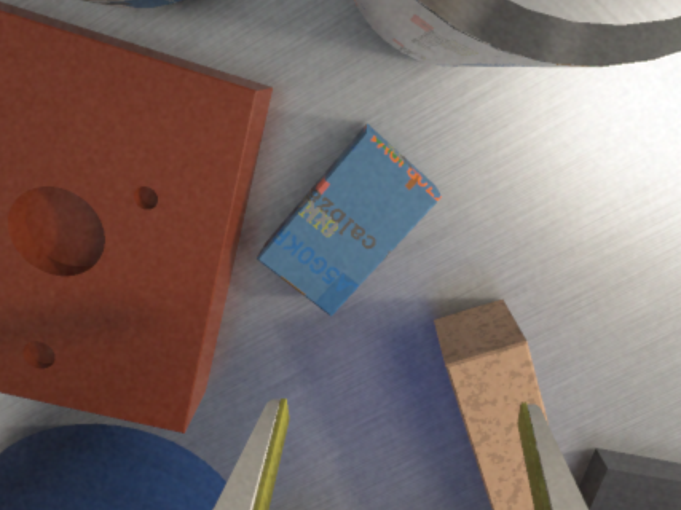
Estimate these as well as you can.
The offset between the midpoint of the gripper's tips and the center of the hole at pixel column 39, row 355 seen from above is 0.11 metres.
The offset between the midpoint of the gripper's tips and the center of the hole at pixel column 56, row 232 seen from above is 0.10 metres.
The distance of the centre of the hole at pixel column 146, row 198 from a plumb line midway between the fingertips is 0.08 metres.
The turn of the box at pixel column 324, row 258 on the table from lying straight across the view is 50°.
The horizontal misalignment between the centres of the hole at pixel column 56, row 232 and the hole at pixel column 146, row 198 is 0.03 metres.
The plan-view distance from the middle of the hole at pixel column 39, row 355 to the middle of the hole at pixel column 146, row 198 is 0.06 metres.
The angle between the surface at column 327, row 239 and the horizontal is 0°.
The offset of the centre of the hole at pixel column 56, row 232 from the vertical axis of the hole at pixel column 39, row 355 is 0.04 metres.
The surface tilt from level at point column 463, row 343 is 90°.
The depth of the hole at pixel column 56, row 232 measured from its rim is 0.01 metres.
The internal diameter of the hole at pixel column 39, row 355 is 0.01 metres.
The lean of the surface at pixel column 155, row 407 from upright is 90°.
